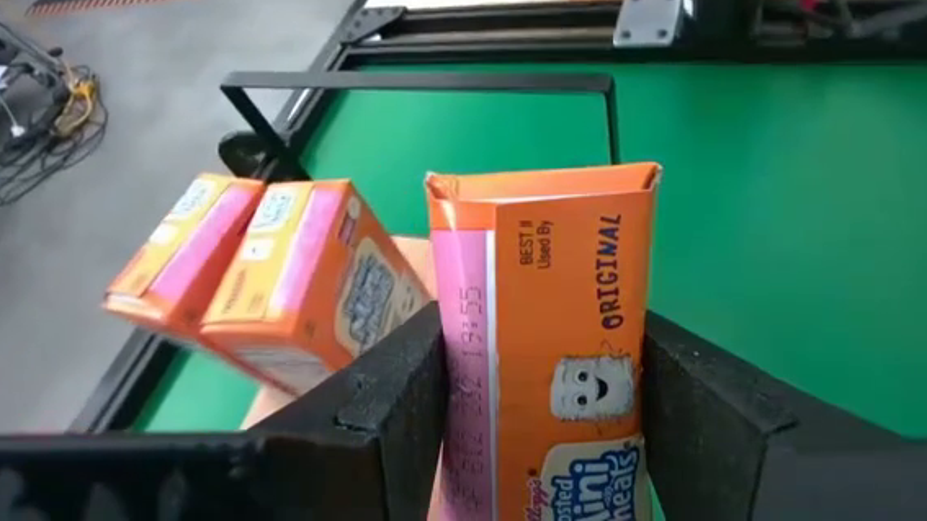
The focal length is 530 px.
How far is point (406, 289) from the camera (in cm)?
27.3
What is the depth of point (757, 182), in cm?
35.7
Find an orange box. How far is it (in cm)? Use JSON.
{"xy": [538, 232], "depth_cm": 8.1}
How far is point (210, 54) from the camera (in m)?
2.526
